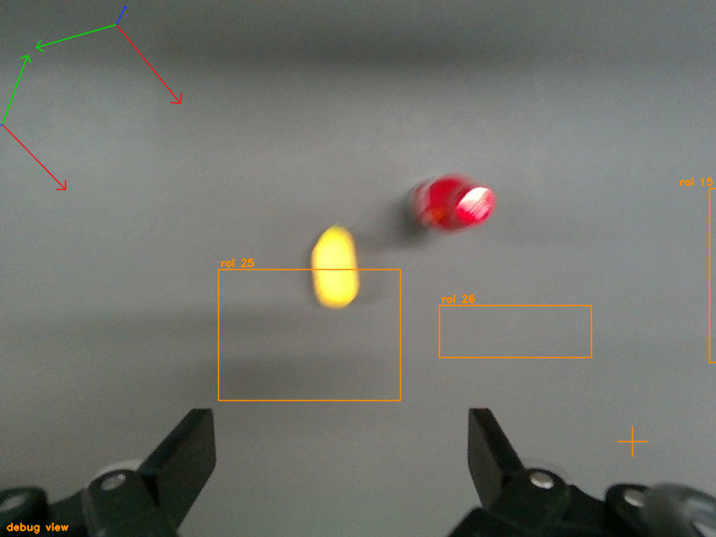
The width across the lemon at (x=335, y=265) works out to 0.05 meters.
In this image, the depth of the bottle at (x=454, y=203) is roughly 0.34 meters.
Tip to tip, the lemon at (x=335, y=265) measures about 0.09 meters.
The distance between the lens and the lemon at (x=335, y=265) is 0.45 meters.
